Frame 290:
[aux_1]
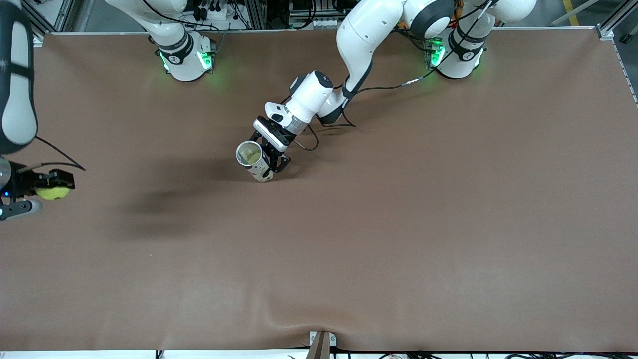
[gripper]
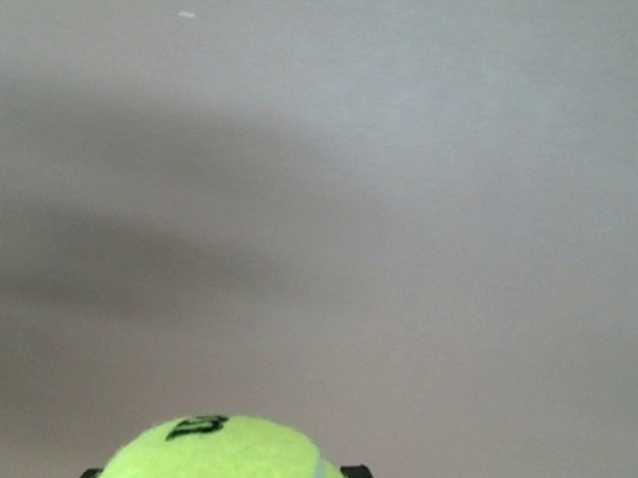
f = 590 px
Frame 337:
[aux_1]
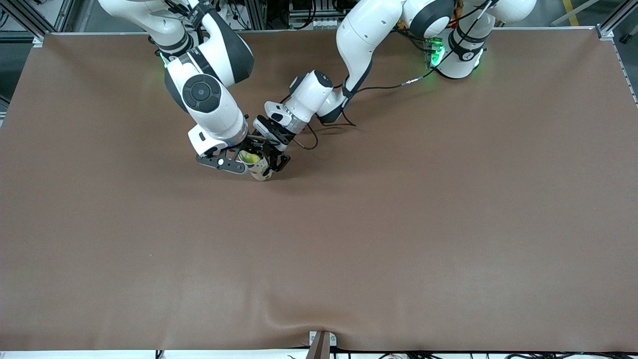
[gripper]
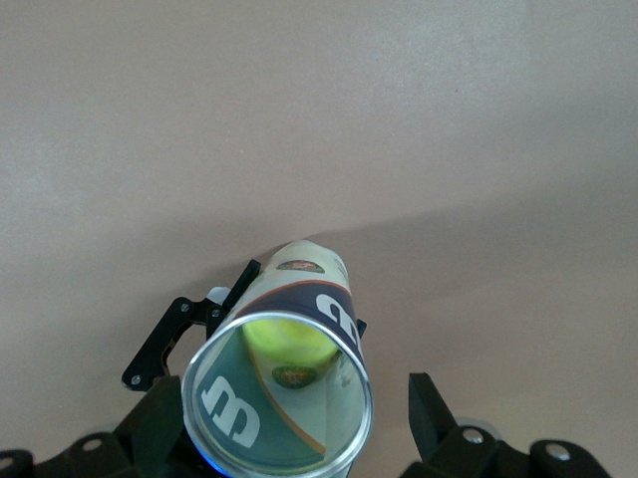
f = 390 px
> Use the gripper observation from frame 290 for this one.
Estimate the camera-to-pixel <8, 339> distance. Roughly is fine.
0.44 m
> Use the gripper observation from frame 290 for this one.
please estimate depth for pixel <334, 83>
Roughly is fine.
0.42 m
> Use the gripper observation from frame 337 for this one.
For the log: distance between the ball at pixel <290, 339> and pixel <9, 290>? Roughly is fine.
0.29 m
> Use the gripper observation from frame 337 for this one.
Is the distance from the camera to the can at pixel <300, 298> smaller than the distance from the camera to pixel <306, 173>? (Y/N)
Y
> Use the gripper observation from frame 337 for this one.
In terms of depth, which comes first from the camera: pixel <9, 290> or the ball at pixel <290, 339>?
The ball at pixel <290, 339>
